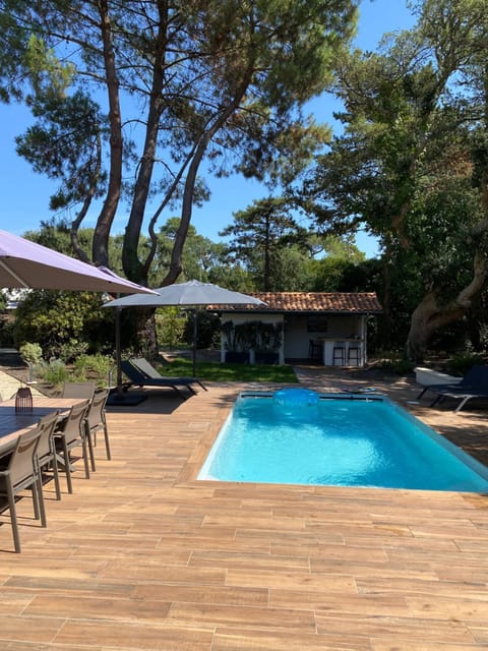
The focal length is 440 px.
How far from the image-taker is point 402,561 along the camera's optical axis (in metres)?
3.29

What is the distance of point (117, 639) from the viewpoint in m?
2.41

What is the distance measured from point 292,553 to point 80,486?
8.22ft

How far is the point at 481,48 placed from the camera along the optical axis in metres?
14.0

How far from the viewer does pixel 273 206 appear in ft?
86.1

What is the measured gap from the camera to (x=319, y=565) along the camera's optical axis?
3.22 meters

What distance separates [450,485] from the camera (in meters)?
5.79

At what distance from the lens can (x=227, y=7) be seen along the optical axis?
13.9 metres

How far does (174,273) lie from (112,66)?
24.3 feet

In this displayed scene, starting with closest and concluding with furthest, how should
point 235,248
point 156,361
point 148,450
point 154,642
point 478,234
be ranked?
point 154,642
point 148,450
point 478,234
point 156,361
point 235,248

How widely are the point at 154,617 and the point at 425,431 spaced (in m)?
6.19

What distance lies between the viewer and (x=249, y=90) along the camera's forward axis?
16.9 meters

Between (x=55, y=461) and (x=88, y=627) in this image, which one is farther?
(x=55, y=461)

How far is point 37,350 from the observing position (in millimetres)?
13359

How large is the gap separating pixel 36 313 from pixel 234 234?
16.5m

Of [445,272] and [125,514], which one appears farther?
[445,272]

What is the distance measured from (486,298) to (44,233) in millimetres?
20954

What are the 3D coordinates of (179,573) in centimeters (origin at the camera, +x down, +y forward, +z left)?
(173, 307, 45)

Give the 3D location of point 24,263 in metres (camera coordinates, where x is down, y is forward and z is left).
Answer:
(-0.62, 4.46, 2.22)

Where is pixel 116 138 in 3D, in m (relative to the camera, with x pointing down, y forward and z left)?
(-6.70, 15.80, 4.58)

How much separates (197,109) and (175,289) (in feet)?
36.5

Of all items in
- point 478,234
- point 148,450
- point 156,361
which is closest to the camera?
point 148,450

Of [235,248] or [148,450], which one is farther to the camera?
[235,248]
